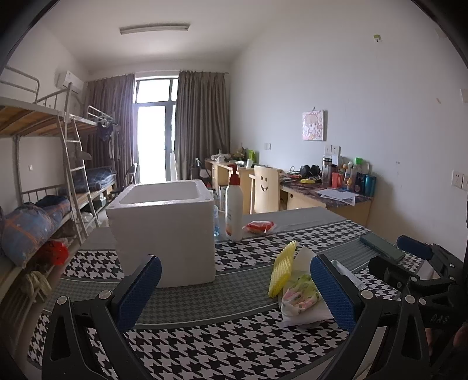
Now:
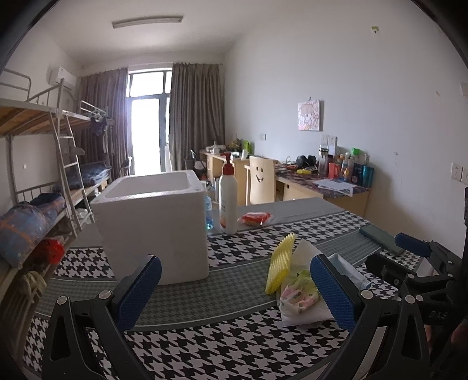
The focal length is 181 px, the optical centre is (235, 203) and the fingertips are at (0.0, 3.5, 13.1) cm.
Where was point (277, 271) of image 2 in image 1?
[279, 275]
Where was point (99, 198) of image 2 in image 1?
[114, 204]
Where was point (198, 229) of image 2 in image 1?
[206, 236]
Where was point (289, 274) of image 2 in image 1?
[290, 278]
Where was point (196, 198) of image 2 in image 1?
[206, 206]
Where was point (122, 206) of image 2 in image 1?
[135, 213]
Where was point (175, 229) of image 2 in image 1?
[186, 235]
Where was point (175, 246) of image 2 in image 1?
[184, 252]
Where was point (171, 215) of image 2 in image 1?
[182, 222]
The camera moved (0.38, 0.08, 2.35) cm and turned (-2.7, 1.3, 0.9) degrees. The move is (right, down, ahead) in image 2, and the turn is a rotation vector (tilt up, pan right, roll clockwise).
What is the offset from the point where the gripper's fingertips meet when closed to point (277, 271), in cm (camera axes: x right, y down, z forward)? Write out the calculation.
In image 1: (279, 275)
Lens distortion: small
Without the rotation = (279, 275) rotated by (2.7, -1.3, -0.9) degrees = (275, 264)
Shift in y = 264 - 271 = -7 px, too small to triangulate
Depth ≈ 25.2 cm
Right of the camera ≈ 6.3 cm
Down from the camera ≈ 10.2 cm
From the fingertips = (right, down, depth) - fingertips = (6.3, 10.2, 25.2) - (0.0, 3.5, 13.1) = (6.3, 6.7, 12.1) cm
Would closing now pinch that exact spot? no
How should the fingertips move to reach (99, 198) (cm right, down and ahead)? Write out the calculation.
In image 1: (114, 204)
Lens distortion: too large to triangulate
Depth ≈ 20.6 cm
Right of the camera ≈ -19.6 cm
Down from the camera ≈ -0.7 cm
From the fingertips = (right, down, depth) - fingertips = (-19.6, -0.7, 20.6) - (0.0, 3.5, 13.1) = (-19.6, -4.2, 7.5) cm
Would closing now pinch that exact spot? no
